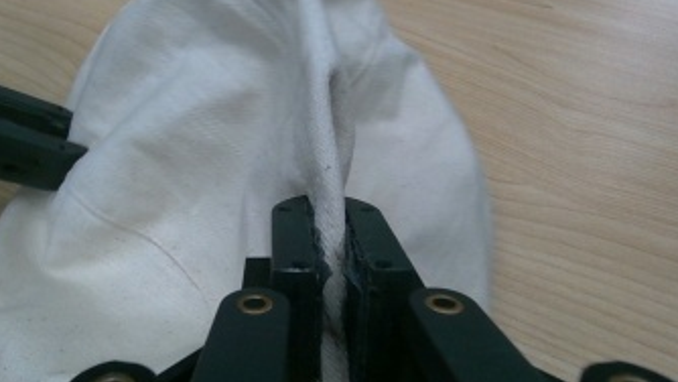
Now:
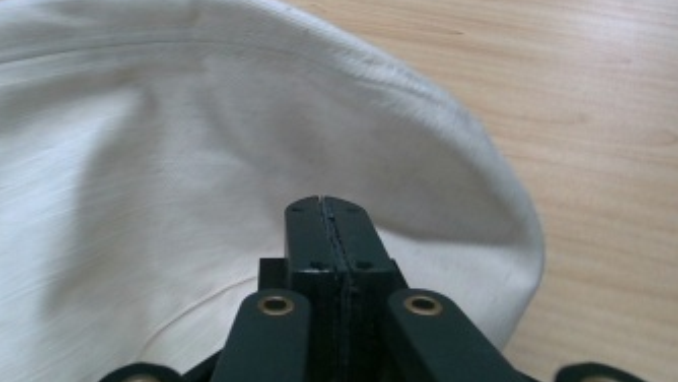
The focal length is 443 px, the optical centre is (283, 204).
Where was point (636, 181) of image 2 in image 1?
out of view
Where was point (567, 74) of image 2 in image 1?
[658, 58]
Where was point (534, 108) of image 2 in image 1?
[624, 89]
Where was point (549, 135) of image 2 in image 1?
[637, 117]
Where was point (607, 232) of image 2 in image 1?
out of view
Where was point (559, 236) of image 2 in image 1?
[644, 214]
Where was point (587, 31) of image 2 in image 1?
out of view
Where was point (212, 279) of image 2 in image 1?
hidden
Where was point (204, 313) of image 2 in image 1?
hidden
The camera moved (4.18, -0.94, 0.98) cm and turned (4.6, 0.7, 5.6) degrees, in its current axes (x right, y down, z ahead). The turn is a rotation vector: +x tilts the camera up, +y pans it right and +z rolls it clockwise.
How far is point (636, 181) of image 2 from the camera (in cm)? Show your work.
Match in image 1: out of view, so can't triangulate
Estimated depth ≈ 20.6 cm
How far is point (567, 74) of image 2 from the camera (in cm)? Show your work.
Match in image 1: (658, 58)
Lens distortion: small
With the camera's turn undone = (658, 58) rotated by (-4.6, -0.7, -5.6) degrees = (626, 64)
Disparity in x = 626 − 567 = 59 px
Pixels from centre = 626 − 283 = 343 px
Depth = (focal length × move right − pixels from centre × move ahead) / disparity = (443 × 4.18 − 343 × 0.98) / 59 = (1851.74 − 336.14) / 59 = 1515.6 / 59 = 25.7 cm
